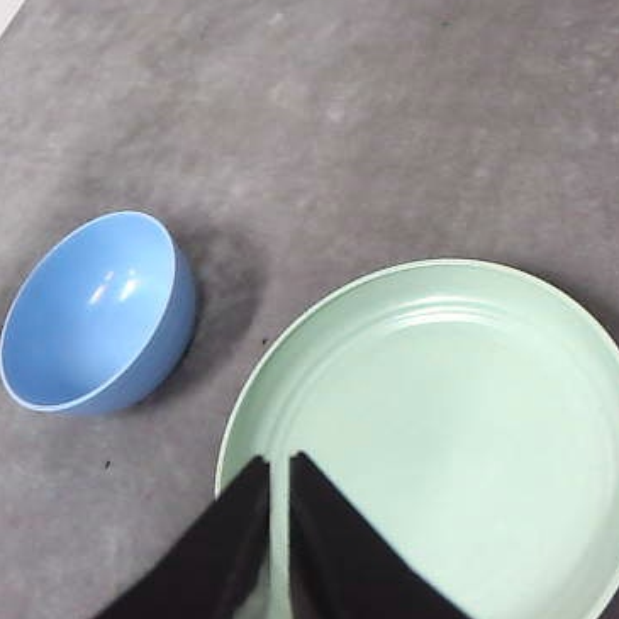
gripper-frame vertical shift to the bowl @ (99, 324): down 13 cm
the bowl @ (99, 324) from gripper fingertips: 41 cm
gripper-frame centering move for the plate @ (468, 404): right 9 cm and down 11 cm
